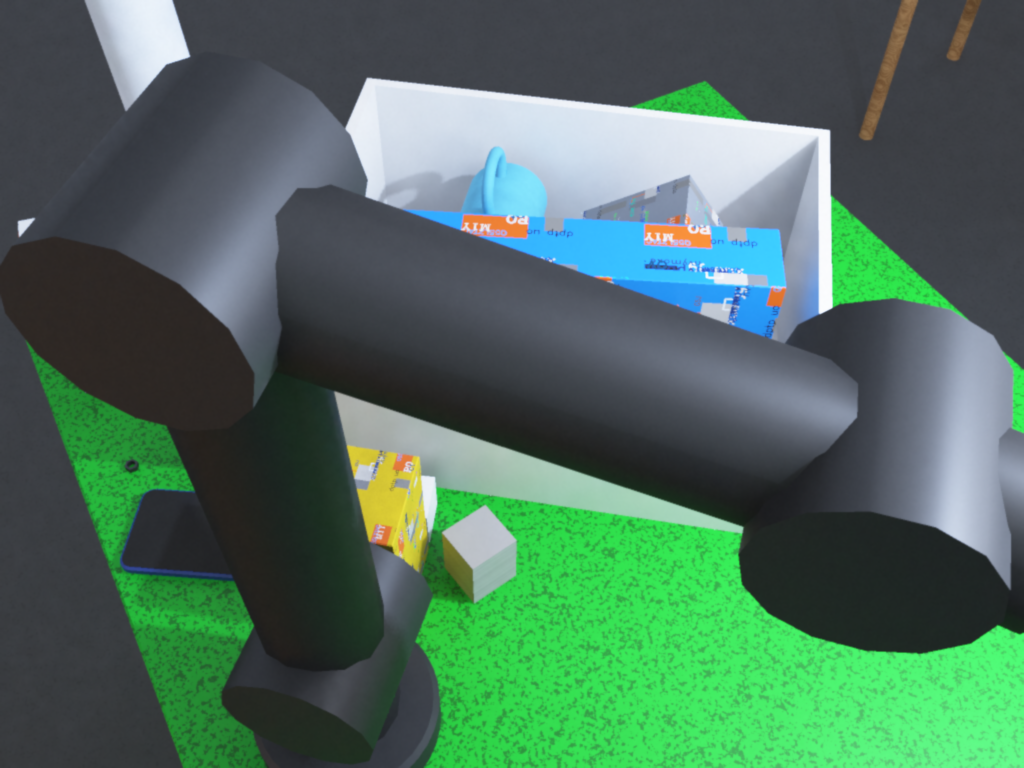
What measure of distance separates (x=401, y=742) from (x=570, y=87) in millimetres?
1872

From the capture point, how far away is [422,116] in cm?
96.8

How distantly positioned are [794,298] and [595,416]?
573 mm

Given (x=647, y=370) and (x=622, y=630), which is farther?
(x=622, y=630)

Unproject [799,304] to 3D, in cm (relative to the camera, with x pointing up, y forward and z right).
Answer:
(6.5, 88.7, 23.4)

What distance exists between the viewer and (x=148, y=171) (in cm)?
36.6

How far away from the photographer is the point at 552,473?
84.7 cm

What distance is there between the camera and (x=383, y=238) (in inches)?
15.35

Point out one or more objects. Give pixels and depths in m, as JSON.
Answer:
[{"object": "block", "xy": [479, 553], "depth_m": 0.793}]

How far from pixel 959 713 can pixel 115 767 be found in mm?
1096

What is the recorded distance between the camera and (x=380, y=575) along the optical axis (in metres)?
0.662

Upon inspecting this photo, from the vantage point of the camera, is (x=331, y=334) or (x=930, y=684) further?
(x=930, y=684)

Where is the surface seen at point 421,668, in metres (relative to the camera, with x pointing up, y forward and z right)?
(-0.197, 0.755, -0.063)

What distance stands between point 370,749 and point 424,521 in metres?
0.212

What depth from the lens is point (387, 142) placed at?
3.275ft

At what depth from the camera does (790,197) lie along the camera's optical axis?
0.967 m

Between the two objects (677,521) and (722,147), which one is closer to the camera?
(677,521)

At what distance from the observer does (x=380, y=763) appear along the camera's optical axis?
2.340ft
